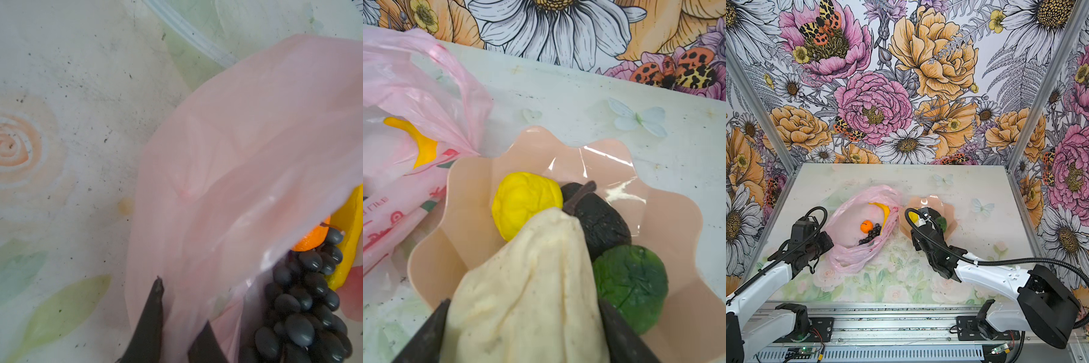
Measure the sideways offset of the peach bowl at pixel (694, 216) from the jaws.
Options: 161mm right | 161mm left
161mm right
In this wrist-cam shot, is the lime at pixel (629, 278) on the left or the right side of the fingers?
Options: left | right
right
State the lateral offset of the dark avocado at pixel (602, 220) with respect to the gripper tips.
Options: 75mm right | 75mm left
75mm right
